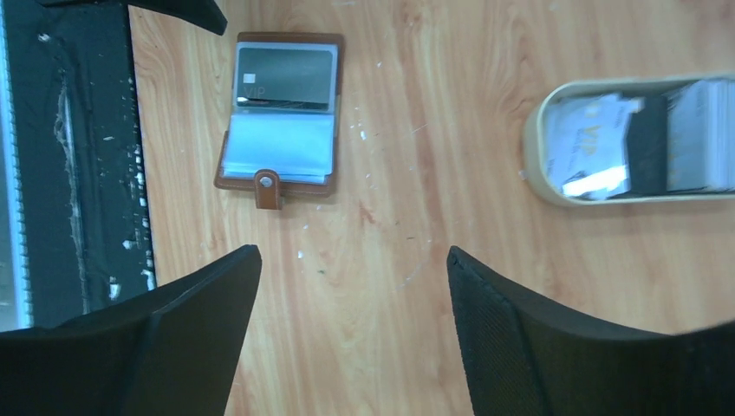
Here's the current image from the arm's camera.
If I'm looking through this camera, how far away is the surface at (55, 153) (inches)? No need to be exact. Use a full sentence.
The surface at (55, 153) has a depth from the camera of 14 in.

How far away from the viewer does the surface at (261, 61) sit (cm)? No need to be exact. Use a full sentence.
The surface at (261, 61) lies at roughly 34 cm from the camera.

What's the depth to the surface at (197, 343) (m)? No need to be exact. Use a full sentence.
The camera is separated from the surface at (197, 343) by 0.10 m.

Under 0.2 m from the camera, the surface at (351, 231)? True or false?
false

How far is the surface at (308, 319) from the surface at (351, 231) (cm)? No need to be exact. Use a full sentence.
As the crow flies, the surface at (308, 319) to the surface at (351, 231) is 9 cm.

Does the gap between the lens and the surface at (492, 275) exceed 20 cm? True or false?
false

